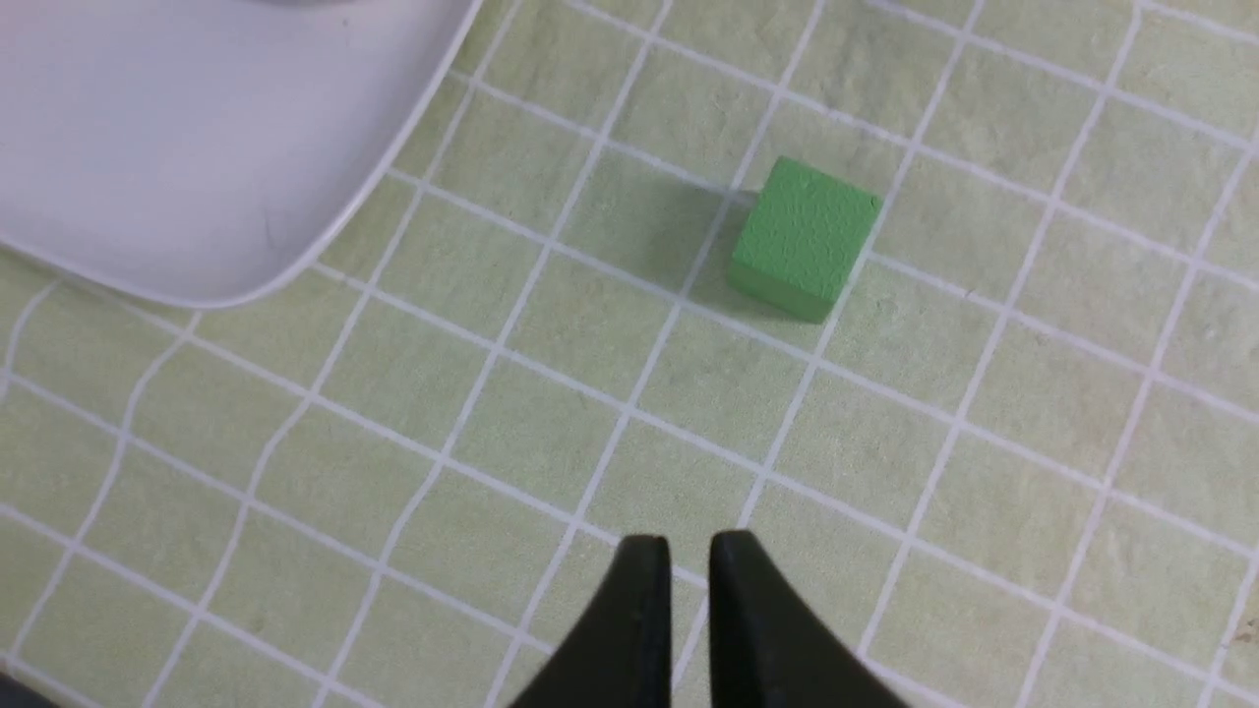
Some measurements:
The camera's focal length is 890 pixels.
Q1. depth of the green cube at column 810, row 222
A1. Maybe 268 millimeters.

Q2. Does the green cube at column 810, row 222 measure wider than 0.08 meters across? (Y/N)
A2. N

